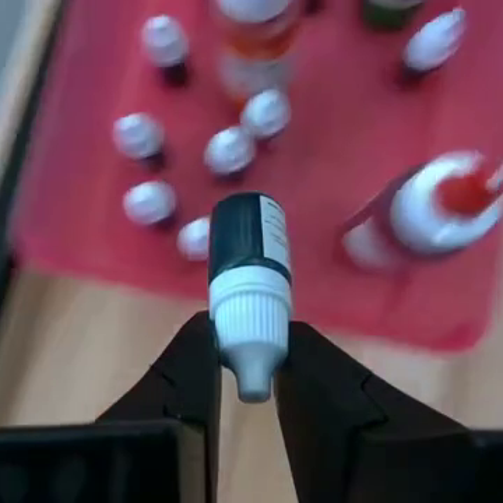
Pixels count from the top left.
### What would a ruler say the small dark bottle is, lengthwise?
2in

